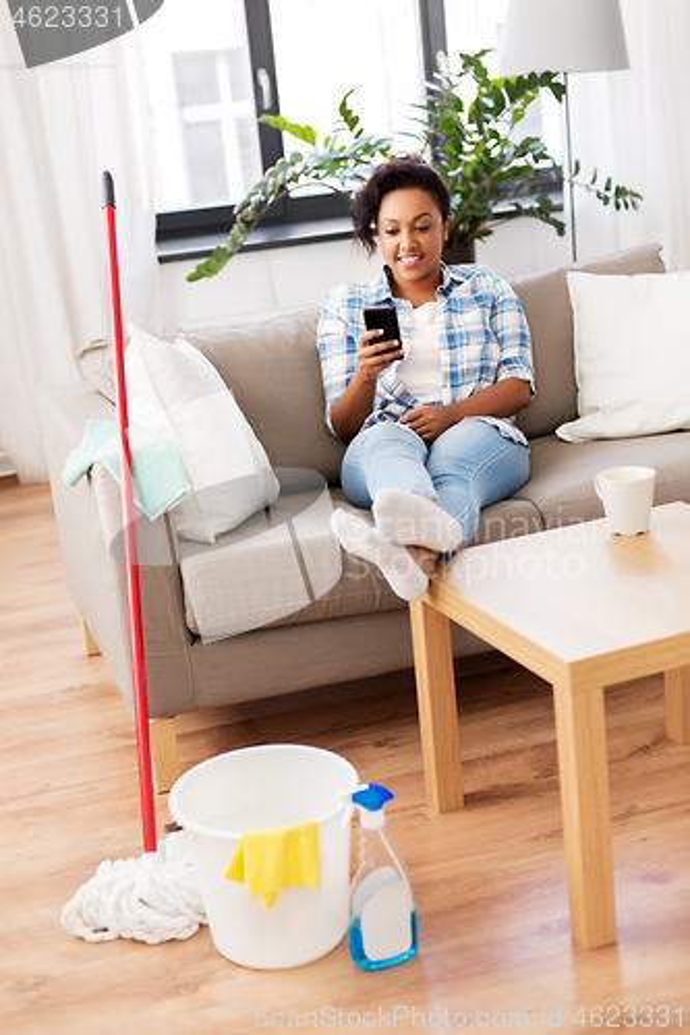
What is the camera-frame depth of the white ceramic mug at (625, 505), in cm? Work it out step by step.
Edge pixels: (625, 466), (625, 535)
Real span across the line of sight ≈ 10.7 cm
Span in the image = 535 - 466 = 69 px
Focal length ≈ 1040 px
Depth = focal length × real span / span in the image = 1040 × 10.7 / 69 = 161.3 cm
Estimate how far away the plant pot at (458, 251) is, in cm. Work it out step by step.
Edge pixels: (441, 255), (475, 252)
Real span across the line of sight ≈ 10.3 cm
Span in the image = √((475 - 441)² + (255 - 252)²) = 34 px
Depth = focal length × real span / span in the image = 1040 × 10.3 / 34 = 315.1 cm
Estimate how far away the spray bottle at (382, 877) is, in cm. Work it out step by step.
Edge pixels: (382, 785), (382, 968)
Real span across the line of sight ≈ 23.1 cm
Span in the image = 968 - 785 = 183 px
Depth = focal length × real span / span in the image = 1040 × 23.1 / 183 = 131.3 cm
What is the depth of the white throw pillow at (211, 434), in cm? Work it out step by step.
Edge pixels: (134, 324), (224, 533)
Real span across the line of sight ≈ 41.4 cm
Span in the image = √((224 - 134)² + (533 - 324)²) = 228 px
Depth = focal length × real span / span in the image = 1040 × 41.4 / 228 = 188.8 cm
